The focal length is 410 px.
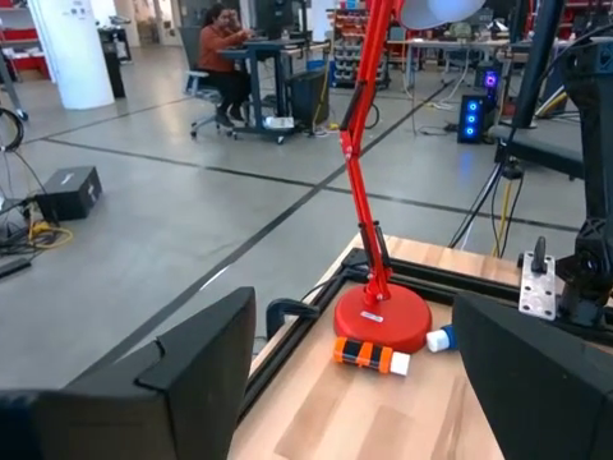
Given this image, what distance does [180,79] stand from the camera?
625.0 cm

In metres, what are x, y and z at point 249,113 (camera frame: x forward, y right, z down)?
(4.365, -0.593, -1.224)

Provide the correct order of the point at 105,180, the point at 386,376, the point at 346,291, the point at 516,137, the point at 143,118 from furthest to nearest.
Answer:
the point at 143,118, the point at 105,180, the point at 516,137, the point at 346,291, the point at 386,376

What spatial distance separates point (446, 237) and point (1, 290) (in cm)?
244.9

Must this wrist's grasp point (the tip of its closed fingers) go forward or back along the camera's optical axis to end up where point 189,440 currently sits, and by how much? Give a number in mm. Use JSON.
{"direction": "back", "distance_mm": 42}

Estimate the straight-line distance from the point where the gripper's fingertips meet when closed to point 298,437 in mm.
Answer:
420

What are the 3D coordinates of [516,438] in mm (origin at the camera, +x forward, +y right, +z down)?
(78, 41, 40)

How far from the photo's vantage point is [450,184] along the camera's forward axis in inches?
125.73

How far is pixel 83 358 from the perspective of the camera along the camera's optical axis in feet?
5.69

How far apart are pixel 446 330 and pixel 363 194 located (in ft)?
0.74

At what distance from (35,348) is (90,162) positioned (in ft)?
7.86

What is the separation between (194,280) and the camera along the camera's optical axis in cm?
218.5

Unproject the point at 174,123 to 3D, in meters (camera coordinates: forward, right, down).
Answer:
(4.801, -1.517, -1.225)

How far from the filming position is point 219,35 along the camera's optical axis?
3869mm

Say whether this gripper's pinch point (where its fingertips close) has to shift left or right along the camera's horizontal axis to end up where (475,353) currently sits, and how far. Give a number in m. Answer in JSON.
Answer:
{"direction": "right", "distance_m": 0.026}

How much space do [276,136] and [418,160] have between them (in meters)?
1.44

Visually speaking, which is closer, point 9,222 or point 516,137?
point 516,137

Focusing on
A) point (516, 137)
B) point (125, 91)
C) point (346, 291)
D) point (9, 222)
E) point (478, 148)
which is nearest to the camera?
point (346, 291)

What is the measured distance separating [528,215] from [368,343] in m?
2.56

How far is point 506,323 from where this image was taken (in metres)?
0.08

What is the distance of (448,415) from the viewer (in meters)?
0.48

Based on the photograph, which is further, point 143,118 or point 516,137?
point 143,118

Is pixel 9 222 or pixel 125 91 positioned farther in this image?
pixel 125 91

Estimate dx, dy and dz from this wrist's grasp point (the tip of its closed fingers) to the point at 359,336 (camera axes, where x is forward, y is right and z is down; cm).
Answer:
(46.3, 6.1, 12.8)

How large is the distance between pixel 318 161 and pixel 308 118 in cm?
93.0

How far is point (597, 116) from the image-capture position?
51.6cm

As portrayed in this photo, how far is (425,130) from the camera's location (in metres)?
4.41
